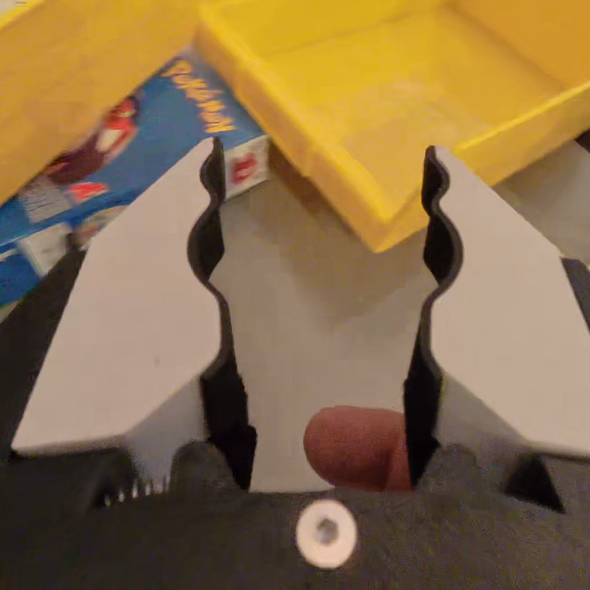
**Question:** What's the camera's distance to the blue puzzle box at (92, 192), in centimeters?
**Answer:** 26.1 cm

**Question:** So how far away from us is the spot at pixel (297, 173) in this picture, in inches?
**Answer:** 13.2 in

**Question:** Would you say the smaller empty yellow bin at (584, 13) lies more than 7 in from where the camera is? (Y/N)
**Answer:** Y

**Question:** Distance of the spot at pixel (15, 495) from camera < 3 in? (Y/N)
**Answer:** Y

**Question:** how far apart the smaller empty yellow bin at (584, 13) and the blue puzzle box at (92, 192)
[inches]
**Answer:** 14.7 in

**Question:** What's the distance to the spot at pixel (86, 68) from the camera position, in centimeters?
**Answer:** 22.3 cm

